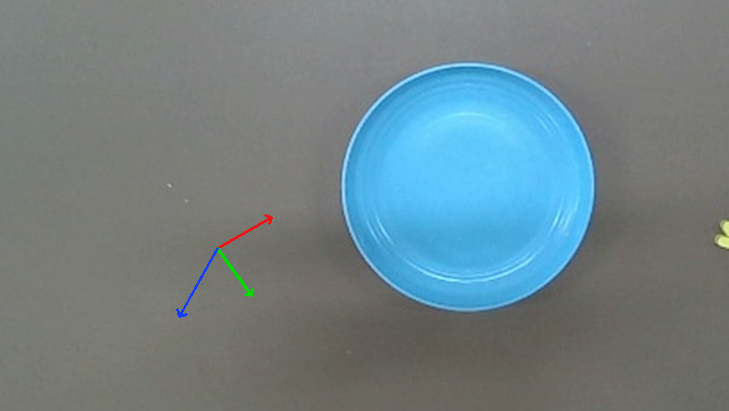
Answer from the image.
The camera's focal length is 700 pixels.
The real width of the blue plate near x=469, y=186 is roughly 0.199 m.
